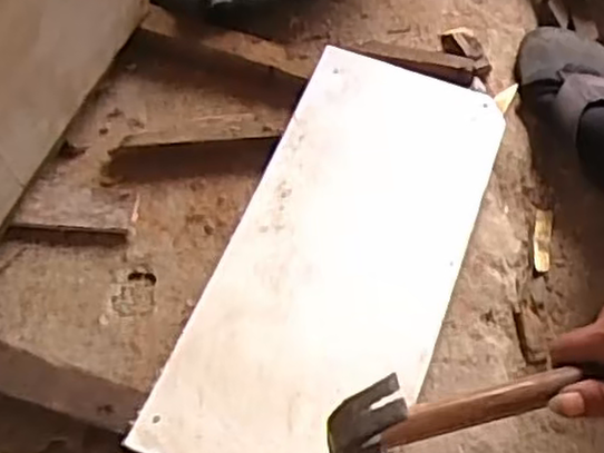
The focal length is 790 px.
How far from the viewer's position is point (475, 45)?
0.699 m

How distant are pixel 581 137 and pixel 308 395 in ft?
1.027

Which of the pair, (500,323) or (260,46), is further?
(260,46)

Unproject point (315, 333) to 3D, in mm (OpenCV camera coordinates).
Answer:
(12, 75, 585)

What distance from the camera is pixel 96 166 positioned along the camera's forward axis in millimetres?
691

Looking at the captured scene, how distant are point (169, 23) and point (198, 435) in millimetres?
358

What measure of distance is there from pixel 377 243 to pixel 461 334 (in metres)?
0.095

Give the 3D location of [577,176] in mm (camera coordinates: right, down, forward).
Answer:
(238, -42, 653)

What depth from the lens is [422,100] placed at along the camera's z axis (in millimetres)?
669

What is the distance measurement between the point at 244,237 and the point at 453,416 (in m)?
0.230

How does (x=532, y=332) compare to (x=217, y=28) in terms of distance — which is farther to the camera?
(x=217, y=28)

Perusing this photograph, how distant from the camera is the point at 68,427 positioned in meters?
0.600

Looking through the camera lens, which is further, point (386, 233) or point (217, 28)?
point (217, 28)

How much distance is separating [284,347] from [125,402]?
11.4 cm

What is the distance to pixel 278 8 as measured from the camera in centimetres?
71.3

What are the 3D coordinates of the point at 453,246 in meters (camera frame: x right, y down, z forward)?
(0.118, 0.015, 0.605)

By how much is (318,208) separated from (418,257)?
0.089 meters

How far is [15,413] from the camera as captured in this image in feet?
2.007

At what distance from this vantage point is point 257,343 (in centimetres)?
58.3

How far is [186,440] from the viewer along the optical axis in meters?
0.565

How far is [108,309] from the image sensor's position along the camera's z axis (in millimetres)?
638
